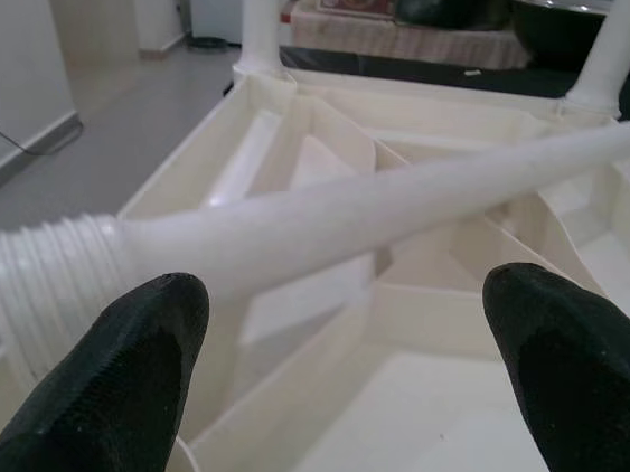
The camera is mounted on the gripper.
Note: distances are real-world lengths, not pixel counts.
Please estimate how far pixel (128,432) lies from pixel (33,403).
13 millimeters.
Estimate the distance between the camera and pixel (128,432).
65 millimeters.
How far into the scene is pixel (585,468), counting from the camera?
68 millimeters.
